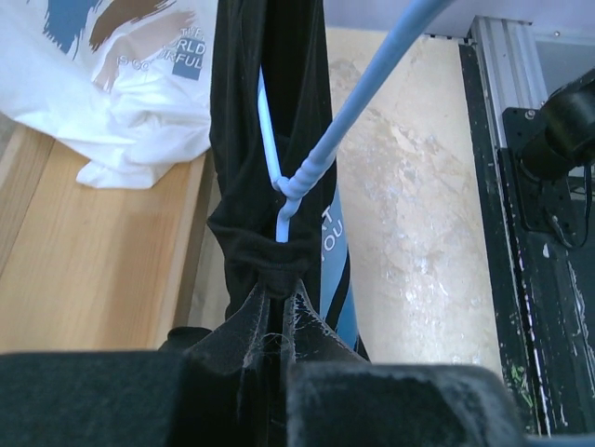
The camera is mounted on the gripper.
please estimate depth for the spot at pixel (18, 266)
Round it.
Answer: around 42 cm
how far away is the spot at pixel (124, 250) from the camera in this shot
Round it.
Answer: around 43 cm
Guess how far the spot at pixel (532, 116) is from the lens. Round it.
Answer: around 54 cm
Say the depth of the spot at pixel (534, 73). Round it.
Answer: around 58 cm
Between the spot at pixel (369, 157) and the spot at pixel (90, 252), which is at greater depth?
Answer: the spot at pixel (369, 157)
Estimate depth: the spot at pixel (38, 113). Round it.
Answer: around 43 cm
